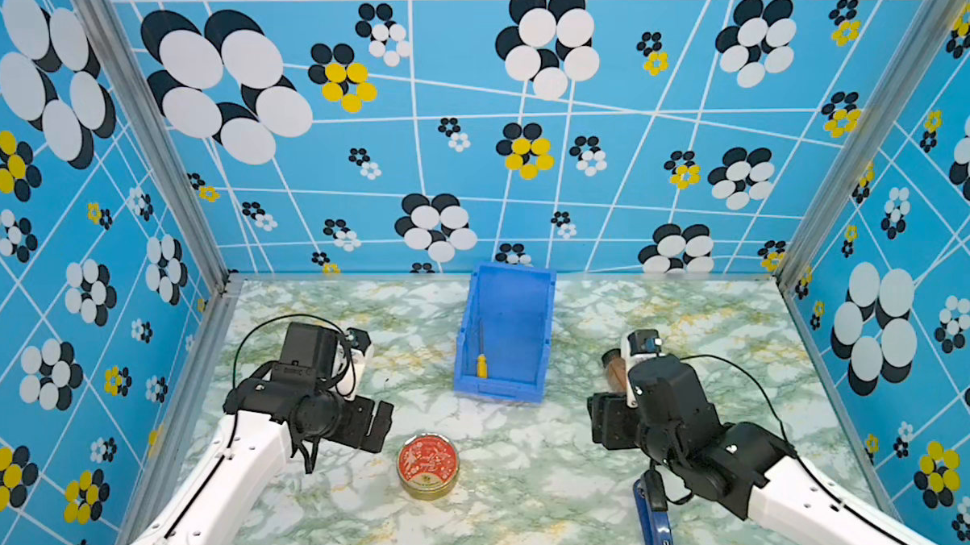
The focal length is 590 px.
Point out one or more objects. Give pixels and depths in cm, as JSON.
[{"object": "yellow handled screwdriver", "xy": [483, 366], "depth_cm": 106.3}, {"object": "blue plastic bin", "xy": [508, 323], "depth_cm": 116.5}, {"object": "round red gold tin", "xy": [428, 464], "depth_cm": 92.0}]
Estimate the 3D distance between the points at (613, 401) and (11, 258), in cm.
74.6
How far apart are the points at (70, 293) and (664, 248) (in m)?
1.04
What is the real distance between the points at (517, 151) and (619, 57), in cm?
22.6
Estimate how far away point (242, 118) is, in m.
1.00
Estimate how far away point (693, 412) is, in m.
0.60
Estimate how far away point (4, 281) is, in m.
0.72
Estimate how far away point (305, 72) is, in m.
0.94
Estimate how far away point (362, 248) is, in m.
1.22
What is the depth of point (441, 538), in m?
0.89
